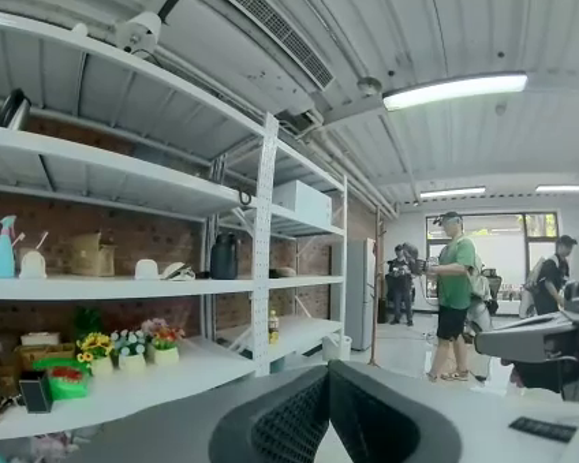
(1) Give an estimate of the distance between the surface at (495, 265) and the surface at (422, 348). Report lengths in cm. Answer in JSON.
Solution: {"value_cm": 356}
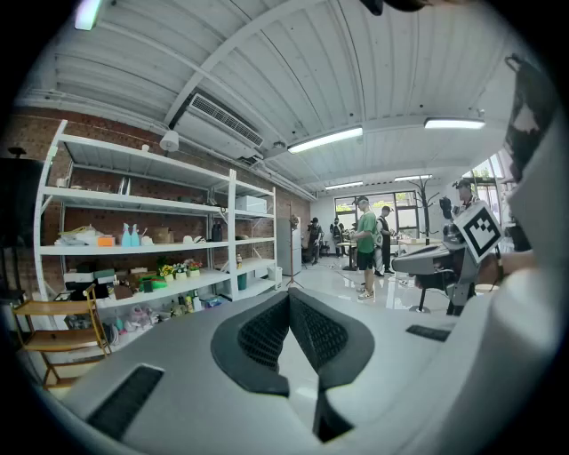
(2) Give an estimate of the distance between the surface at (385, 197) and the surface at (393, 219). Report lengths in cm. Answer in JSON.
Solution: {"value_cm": 99}
